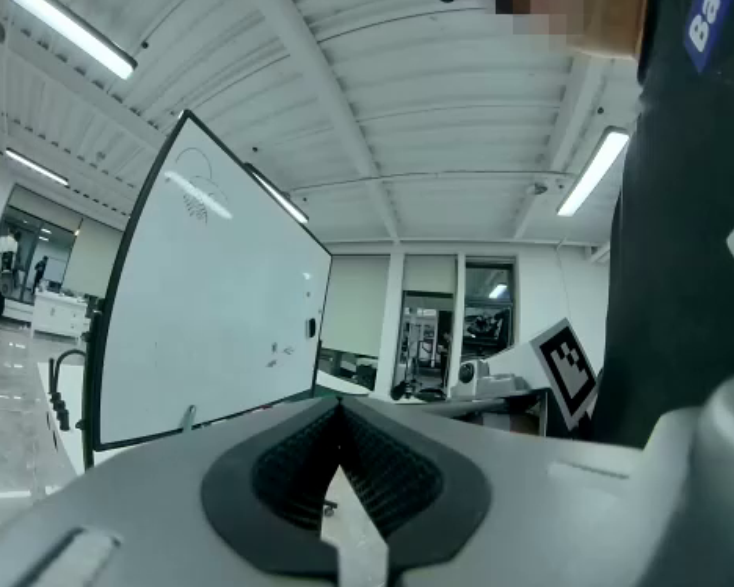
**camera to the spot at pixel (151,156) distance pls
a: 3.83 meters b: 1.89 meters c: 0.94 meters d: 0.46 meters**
b

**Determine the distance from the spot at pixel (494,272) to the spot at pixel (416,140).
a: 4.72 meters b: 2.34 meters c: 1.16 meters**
b

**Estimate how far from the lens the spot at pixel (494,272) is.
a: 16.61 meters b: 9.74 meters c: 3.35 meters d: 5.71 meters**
c

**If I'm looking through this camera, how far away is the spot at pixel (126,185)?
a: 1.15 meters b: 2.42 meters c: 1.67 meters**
b

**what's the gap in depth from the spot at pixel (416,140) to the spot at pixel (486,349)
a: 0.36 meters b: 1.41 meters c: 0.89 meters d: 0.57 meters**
b

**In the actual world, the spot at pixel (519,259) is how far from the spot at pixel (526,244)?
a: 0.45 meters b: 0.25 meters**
b

